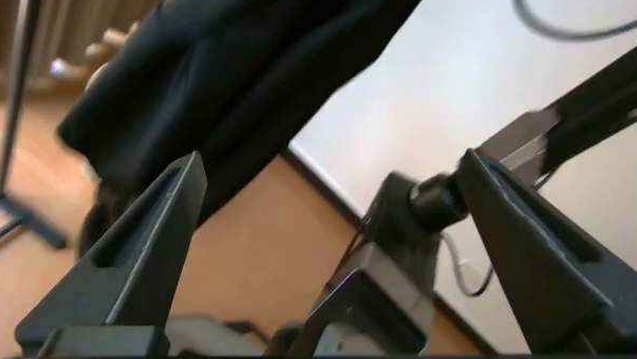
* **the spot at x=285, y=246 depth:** 4.8 feet
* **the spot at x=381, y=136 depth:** 5.0 feet
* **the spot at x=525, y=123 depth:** 1.5 feet
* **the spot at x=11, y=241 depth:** 2.9 feet
